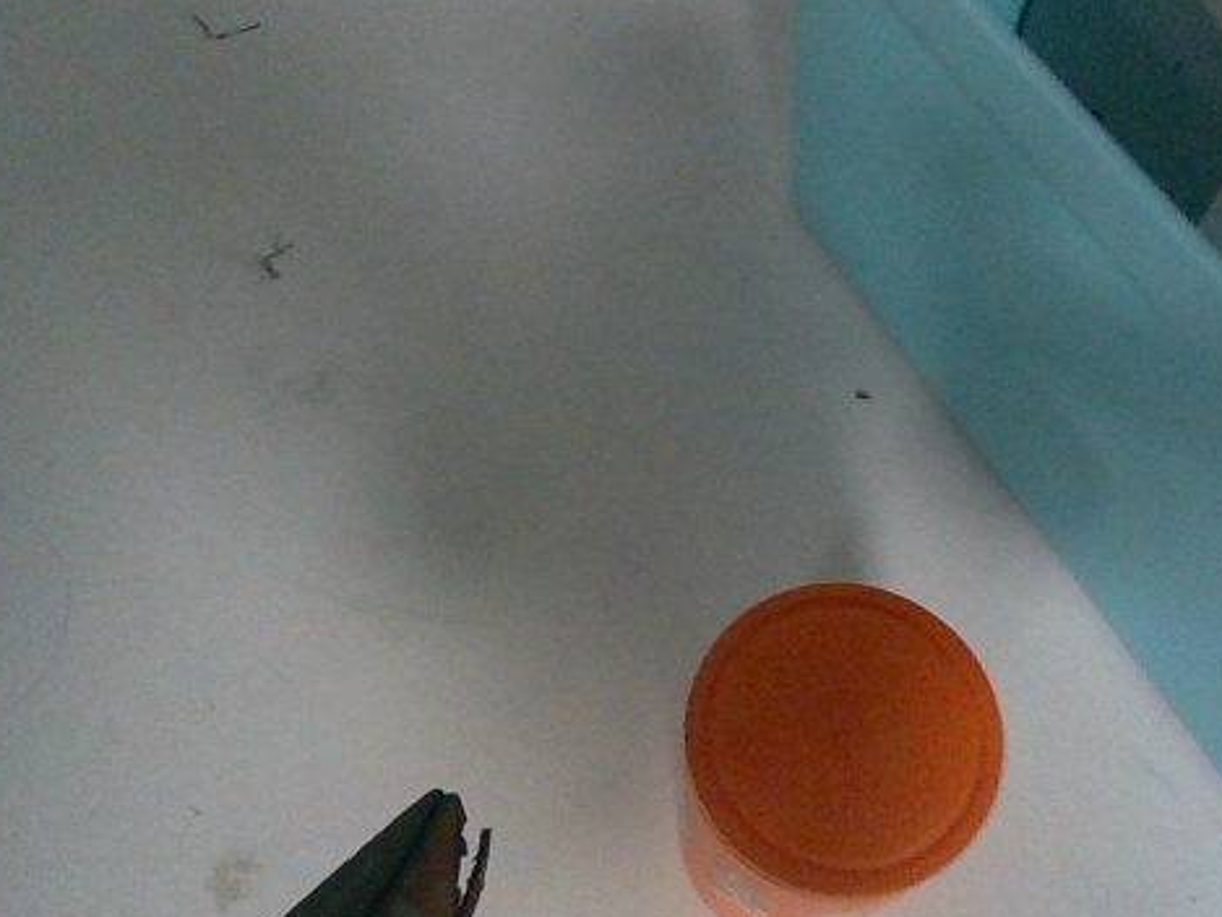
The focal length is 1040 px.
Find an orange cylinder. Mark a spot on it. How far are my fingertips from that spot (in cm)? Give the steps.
Where the fingertips would meet: at (840, 800), depth ≈ 10.0 cm
Orange cylinder: at (842, 730), depth ≈ 14.6 cm
Ahead = object depth − fingertip depth = 14.6 − 10.0 = 4.6 cm
Right of the fingertips ≈ 0.4 cm
Down from the fingertips ≈ 0.0 cm
Distance = √(ahead² + right² + down²) = √(4.6² + 0.4² + 0.0²) = 4.6 cm
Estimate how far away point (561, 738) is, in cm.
22.7
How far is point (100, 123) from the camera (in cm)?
28.4
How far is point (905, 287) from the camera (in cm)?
24.3
